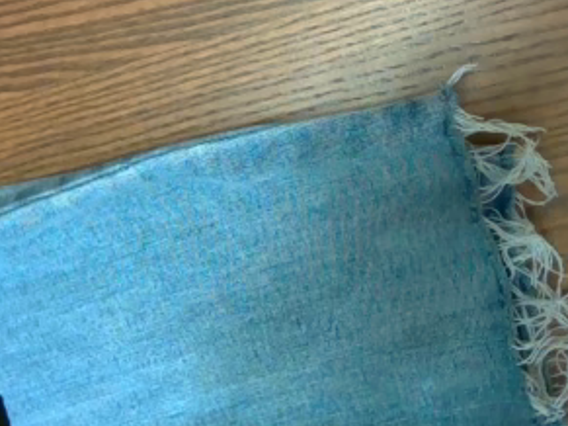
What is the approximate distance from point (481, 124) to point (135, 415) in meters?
0.18

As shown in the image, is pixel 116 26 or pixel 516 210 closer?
pixel 516 210

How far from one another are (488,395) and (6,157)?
208 mm

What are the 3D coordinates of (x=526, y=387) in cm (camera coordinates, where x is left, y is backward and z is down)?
(-8.7, -22.5, 6.2)

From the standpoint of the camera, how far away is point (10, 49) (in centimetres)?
24.7

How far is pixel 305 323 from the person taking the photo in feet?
0.79

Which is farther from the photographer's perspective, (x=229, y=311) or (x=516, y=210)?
(x=229, y=311)

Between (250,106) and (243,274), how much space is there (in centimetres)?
6.3

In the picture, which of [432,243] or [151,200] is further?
[151,200]

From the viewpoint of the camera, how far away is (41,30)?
0.796ft

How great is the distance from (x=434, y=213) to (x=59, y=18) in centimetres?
15.7

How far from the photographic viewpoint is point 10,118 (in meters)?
0.25

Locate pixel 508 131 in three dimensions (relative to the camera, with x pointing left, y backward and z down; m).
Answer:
(-0.076, -0.210, -0.027)

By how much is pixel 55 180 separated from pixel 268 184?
0.09 metres

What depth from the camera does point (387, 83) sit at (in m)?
0.22

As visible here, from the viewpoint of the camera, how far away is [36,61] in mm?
246

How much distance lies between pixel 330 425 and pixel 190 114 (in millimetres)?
130

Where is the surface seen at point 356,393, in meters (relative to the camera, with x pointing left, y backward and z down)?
(-0.027, -0.240, 0.068)

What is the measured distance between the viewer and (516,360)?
0.22 meters

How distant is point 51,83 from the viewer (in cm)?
24.6

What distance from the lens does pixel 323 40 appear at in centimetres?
21.9
